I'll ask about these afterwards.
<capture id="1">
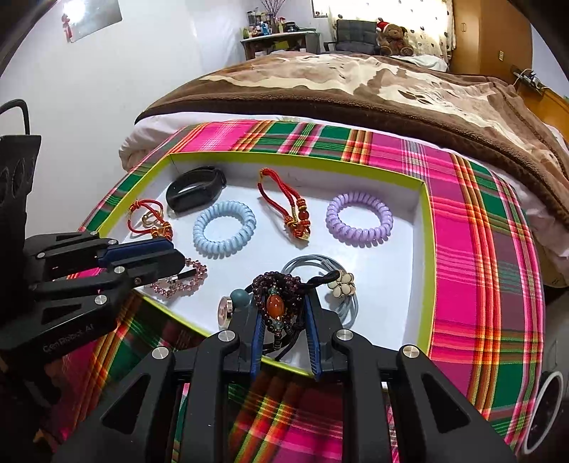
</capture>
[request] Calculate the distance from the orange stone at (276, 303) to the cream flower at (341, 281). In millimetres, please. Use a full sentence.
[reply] The 3D distance between the orange stone at (276, 303) and the cream flower at (341, 281) comes to 43 mm.
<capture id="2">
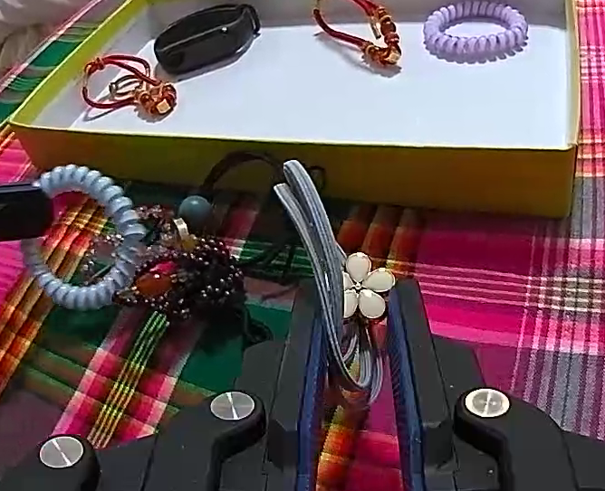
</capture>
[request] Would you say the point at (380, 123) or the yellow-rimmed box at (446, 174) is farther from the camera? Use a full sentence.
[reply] Out of the point at (380, 123) and the yellow-rimmed box at (446, 174), the one further from the camera is the point at (380, 123).
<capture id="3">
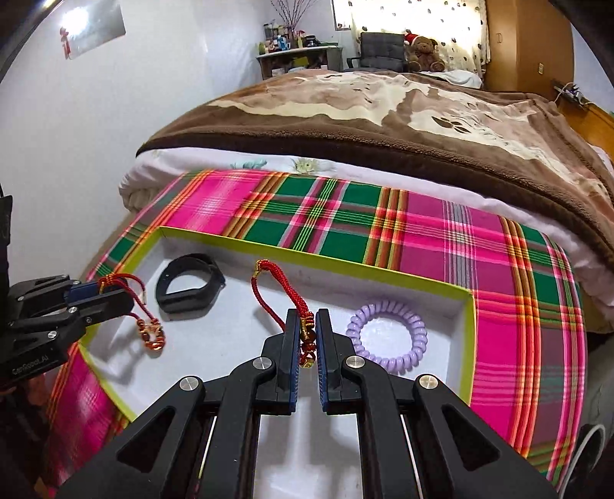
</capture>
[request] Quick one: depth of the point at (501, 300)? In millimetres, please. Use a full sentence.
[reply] The point at (501, 300) lies at roughly 140 mm from the camera.
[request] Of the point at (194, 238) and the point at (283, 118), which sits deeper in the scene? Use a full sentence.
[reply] Of the two, the point at (194, 238) and the point at (283, 118), the farther is the point at (283, 118).
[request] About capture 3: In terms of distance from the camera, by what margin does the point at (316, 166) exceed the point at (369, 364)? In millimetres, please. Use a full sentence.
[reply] The front-to-back separation from the point at (369, 364) back to the point at (316, 166) is 306 mm.
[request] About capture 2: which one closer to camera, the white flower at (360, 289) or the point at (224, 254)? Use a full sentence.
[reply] For the white flower at (360, 289) versus the point at (224, 254), closer to the camera is the white flower at (360, 289).
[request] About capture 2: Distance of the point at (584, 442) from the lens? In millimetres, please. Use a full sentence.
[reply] The point at (584, 442) is at a depth of 72 mm.
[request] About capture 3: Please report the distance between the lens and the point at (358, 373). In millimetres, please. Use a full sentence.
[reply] The distance from the camera to the point at (358, 373) comes out to 73 mm.
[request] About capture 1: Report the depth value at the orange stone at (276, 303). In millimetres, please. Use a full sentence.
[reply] The depth of the orange stone at (276, 303) is 105 mm.
